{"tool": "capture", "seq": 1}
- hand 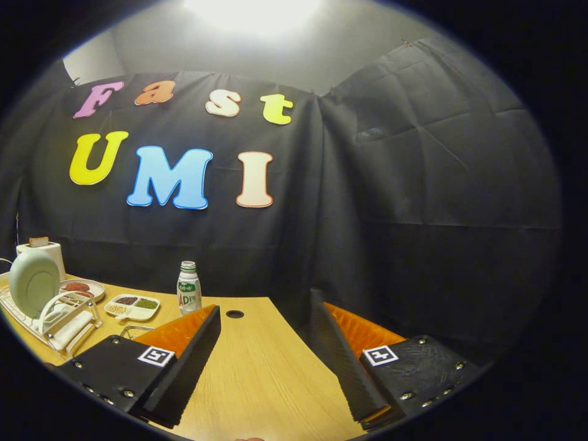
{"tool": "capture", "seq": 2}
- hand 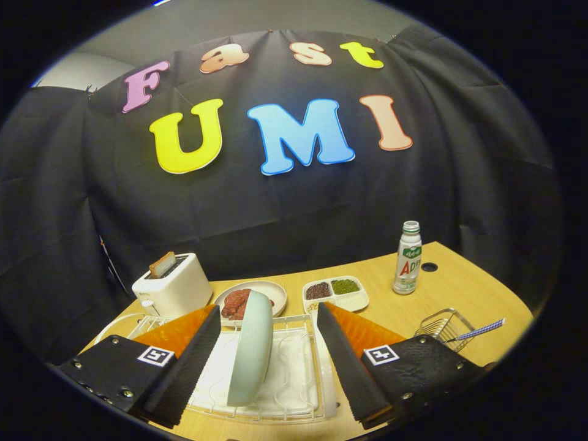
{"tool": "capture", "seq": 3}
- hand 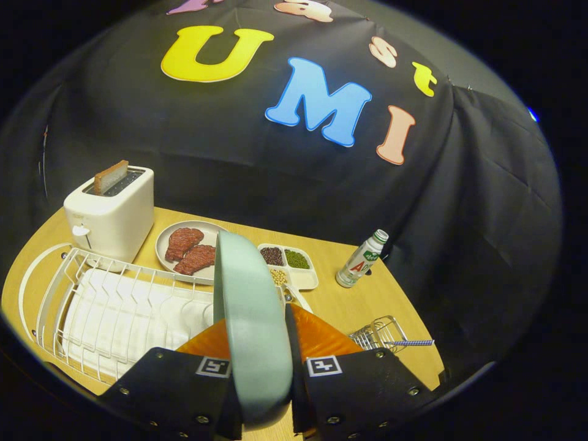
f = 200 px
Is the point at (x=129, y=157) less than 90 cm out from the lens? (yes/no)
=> Yes.
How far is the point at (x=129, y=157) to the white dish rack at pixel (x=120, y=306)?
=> 50.4 cm.
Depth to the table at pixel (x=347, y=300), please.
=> 46.3 cm.
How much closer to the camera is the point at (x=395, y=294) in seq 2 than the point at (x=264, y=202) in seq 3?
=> 28.8 cm.
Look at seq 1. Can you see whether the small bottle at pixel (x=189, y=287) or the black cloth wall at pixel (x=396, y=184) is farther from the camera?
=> The black cloth wall.
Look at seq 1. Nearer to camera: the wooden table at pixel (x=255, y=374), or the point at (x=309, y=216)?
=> The wooden table at pixel (x=255, y=374).
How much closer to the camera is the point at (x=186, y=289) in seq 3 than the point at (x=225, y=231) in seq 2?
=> 38.3 cm.
